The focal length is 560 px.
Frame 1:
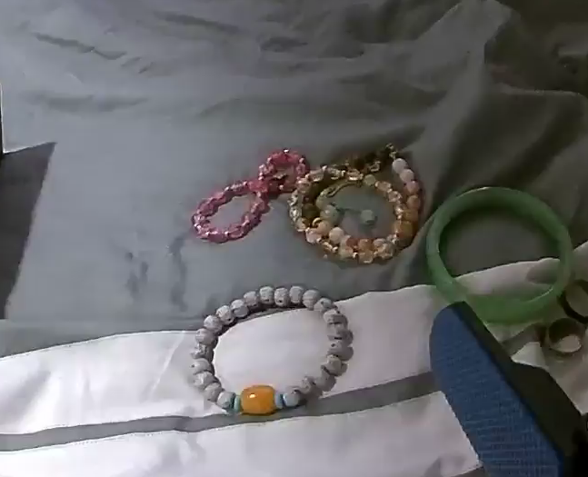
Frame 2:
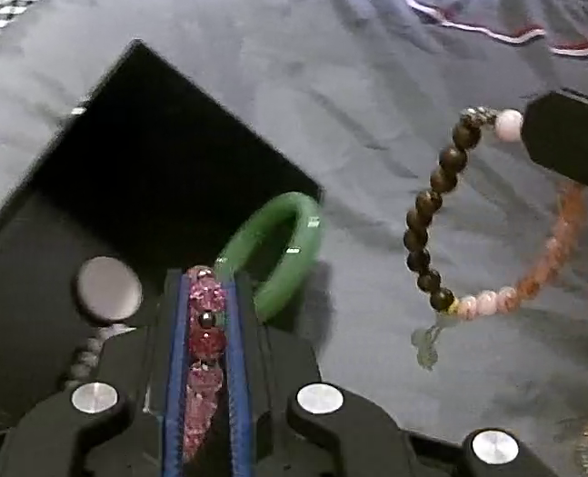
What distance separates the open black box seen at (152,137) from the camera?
258 millimetres

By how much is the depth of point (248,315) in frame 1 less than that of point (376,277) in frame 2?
51 millimetres

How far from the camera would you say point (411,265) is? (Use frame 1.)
261 millimetres

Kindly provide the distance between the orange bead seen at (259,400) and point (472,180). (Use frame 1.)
154 millimetres

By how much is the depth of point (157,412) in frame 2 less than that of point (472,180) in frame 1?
203 millimetres

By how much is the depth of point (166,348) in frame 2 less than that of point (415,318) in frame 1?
150 millimetres

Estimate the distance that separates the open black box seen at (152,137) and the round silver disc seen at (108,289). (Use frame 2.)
75 millimetres

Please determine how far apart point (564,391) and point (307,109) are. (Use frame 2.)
237 millimetres

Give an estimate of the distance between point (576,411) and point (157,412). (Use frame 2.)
289 millimetres

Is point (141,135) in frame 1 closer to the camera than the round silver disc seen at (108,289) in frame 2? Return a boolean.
false

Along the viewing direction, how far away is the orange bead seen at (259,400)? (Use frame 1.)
226 millimetres

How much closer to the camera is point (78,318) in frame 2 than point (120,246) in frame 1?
74 millimetres

